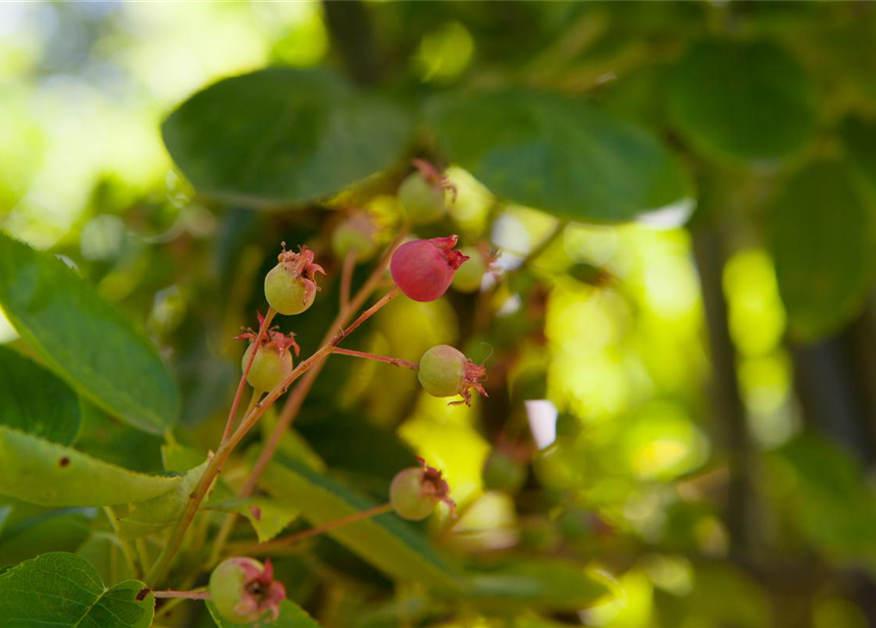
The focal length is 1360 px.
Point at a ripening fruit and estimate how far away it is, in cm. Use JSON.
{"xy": [426, 267], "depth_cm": 15.0}
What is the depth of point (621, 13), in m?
0.276
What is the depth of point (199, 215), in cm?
30.1
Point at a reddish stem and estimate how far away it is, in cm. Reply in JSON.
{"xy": [246, 374], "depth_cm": 15.3}
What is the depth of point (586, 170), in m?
0.223
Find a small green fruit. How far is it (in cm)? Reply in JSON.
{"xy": [422, 199], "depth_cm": 19.4}
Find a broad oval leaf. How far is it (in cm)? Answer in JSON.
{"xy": [557, 154], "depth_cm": 22.4}
